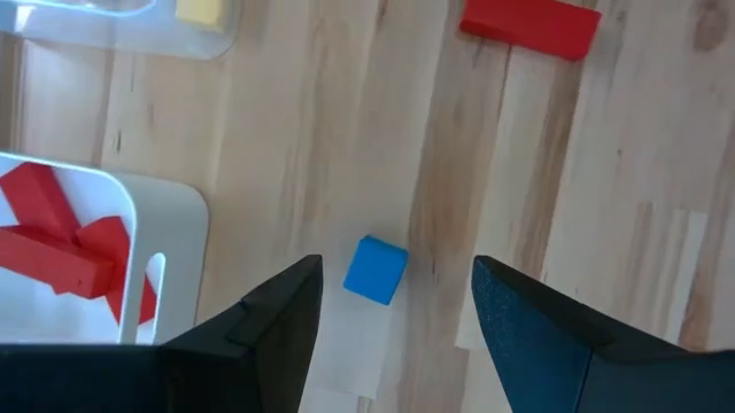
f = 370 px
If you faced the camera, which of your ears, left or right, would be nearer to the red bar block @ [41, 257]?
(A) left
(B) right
(B) right
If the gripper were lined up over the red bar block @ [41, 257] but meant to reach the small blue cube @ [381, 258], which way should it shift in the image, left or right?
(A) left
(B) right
(B) right
